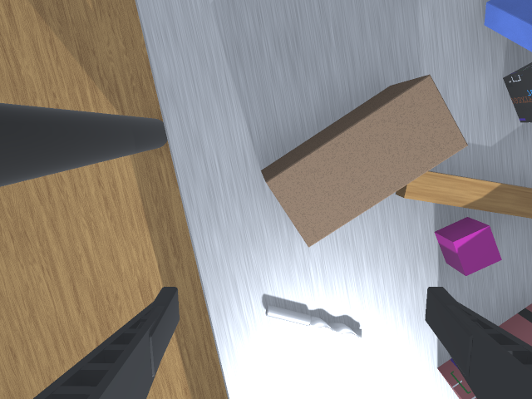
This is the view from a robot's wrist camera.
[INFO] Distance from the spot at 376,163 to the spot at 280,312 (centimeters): 18
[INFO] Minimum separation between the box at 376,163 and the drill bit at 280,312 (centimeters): 8
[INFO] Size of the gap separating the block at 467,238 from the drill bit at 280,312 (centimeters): 11
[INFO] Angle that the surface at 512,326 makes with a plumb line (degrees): 0
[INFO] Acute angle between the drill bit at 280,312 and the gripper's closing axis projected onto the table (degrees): 17
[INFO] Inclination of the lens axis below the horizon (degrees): 79
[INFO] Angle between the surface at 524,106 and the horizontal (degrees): 90
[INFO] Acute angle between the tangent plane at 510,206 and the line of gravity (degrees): 90
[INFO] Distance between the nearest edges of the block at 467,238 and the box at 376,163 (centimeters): 8
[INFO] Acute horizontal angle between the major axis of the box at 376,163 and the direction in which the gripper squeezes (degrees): 33
